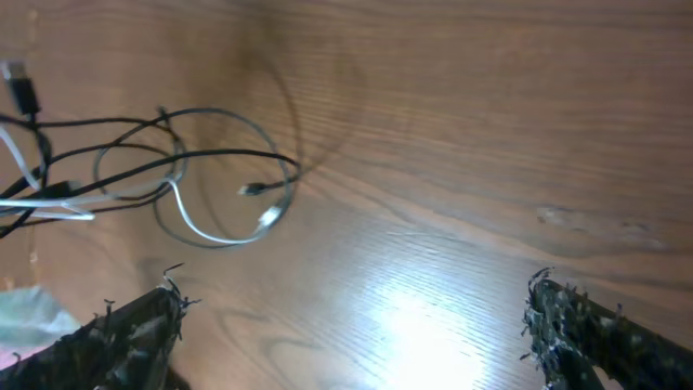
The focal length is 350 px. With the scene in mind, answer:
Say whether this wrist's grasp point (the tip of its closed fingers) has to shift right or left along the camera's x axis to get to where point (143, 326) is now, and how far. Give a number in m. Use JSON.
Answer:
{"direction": "left", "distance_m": 0.047}

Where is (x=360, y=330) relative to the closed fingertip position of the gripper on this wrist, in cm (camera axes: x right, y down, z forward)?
(1.9, 11.9, 29.7)

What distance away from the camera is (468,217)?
0.32 metres

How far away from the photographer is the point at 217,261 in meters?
0.51

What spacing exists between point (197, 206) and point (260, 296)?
0.17 meters

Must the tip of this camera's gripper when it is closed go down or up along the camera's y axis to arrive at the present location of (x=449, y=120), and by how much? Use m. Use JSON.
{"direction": "up", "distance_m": 0.102}

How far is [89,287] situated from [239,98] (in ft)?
1.95

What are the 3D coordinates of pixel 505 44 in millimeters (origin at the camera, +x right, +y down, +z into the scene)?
(137, -125, 295)

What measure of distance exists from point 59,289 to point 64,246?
124 mm

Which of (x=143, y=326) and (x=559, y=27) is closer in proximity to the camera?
(x=143, y=326)

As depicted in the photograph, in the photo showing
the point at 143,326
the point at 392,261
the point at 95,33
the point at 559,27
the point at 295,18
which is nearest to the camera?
the point at 143,326

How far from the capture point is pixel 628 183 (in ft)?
0.85

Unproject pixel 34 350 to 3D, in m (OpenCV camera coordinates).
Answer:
(-0.866, 0.440, 0.976)

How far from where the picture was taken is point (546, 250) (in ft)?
0.95

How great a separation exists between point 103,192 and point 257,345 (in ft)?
1.49

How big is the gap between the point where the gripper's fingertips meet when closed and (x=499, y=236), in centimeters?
25.4

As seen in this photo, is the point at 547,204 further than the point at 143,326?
Yes

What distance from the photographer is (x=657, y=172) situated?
9.82 inches

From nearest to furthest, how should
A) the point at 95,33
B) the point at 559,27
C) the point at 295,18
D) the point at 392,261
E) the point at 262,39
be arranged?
the point at 559,27
the point at 392,261
the point at 295,18
the point at 262,39
the point at 95,33

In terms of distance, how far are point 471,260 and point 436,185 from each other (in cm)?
7.6

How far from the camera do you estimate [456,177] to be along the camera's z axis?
324 millimetres

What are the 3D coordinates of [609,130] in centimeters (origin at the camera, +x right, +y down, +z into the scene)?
(20.0, -4.7, 26.2)

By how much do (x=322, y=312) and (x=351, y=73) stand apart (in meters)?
0.28

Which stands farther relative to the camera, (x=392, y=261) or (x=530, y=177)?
(x=392, y=261)

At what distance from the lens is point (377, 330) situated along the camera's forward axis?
14.97 inches

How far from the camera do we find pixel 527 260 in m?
0.30

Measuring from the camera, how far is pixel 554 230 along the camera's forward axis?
0.937ft
